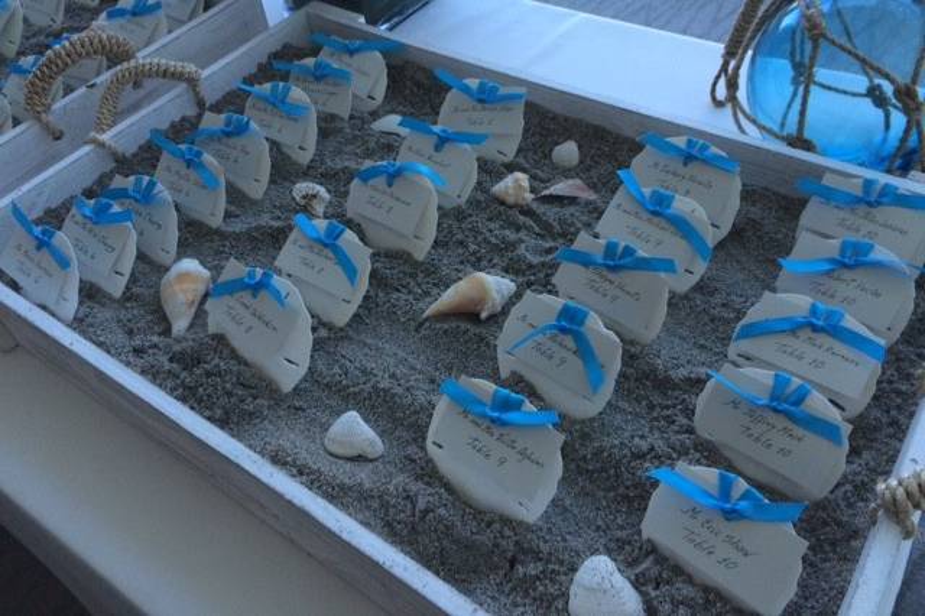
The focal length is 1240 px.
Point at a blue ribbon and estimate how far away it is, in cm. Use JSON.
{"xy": [724, 498], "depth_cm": 58.2}
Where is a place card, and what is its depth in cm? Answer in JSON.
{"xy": [775, 430], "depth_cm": 61.4}
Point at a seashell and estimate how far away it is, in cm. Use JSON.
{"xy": [474, 297], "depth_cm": 71.3}
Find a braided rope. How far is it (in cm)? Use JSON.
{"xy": [64, 64], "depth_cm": 82.5}
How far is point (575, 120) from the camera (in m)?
0.847
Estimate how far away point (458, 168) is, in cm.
79.0
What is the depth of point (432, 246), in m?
0.774
